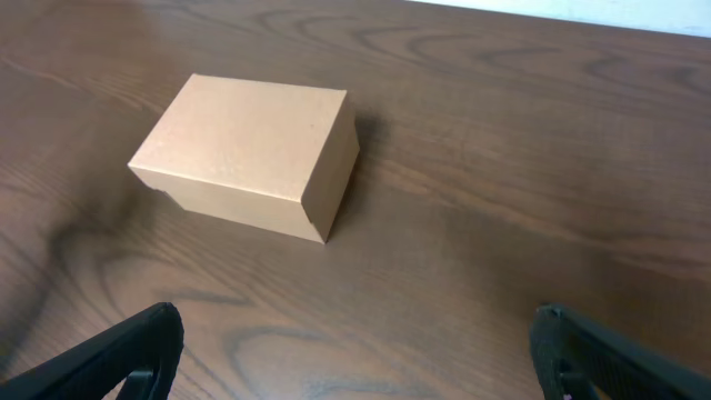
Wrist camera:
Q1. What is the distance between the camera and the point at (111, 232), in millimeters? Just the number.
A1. 450

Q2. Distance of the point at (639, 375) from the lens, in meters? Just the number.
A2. 0.062

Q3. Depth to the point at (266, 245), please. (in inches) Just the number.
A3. 16.0

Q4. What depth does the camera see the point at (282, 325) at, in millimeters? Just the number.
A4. 359

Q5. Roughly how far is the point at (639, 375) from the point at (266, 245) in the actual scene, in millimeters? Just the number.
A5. 375

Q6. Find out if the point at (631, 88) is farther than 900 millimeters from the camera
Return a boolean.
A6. False

